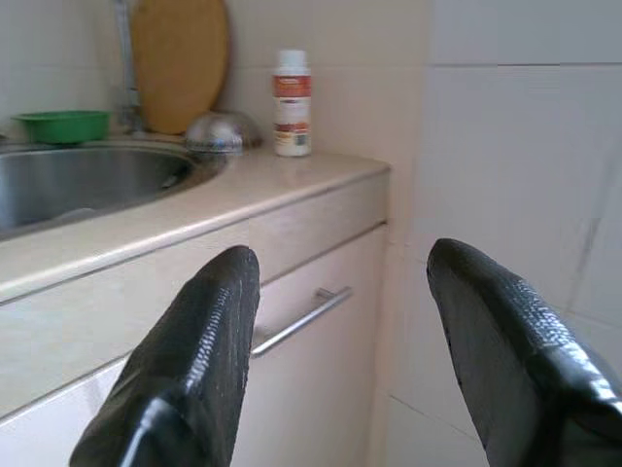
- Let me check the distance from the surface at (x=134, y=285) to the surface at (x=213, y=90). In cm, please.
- Looks like 45.0 centimetres.
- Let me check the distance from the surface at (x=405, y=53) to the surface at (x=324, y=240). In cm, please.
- Looks like 23.6 centimetres.
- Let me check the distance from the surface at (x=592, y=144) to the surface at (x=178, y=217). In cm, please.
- Looks like 36.9 centimetres.
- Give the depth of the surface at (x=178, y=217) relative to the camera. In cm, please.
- The surface at (x=178, y=217) sits about 30.2 centimetres away.
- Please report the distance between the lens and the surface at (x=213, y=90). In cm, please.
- The camera is 63.4 centimetres from the surface at (x=213, y=90).
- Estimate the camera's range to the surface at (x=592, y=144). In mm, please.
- It's about 358 millimetres away.
